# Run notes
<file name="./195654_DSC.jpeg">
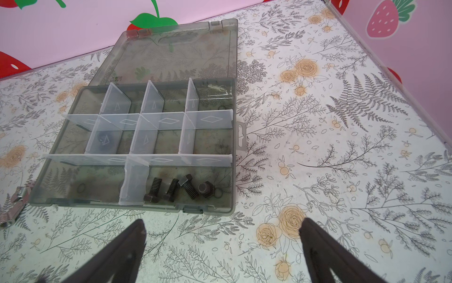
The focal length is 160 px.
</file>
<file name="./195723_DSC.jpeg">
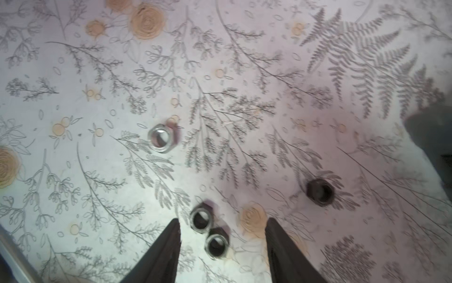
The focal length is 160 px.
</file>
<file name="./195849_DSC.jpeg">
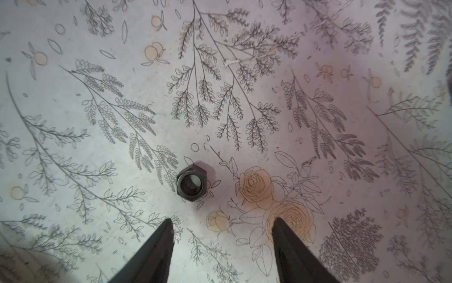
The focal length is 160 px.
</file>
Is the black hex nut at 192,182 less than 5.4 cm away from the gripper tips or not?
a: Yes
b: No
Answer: a: Yes
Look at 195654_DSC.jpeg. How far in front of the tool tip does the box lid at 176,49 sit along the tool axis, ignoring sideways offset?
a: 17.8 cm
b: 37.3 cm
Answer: b: 37.3 cm
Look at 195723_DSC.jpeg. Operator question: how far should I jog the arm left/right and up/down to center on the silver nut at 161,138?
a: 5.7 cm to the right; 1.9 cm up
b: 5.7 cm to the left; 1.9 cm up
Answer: b: 5.7 cm to the left; 1.9 cm up
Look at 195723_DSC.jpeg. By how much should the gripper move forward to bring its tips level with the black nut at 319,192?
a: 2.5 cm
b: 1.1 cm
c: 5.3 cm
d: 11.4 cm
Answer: c: 5.3 cm
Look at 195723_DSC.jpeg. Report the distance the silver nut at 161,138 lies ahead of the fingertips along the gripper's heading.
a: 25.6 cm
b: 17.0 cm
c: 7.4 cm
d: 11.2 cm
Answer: c: 7.4 cm
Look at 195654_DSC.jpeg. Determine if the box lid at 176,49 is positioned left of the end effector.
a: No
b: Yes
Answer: b: Yes
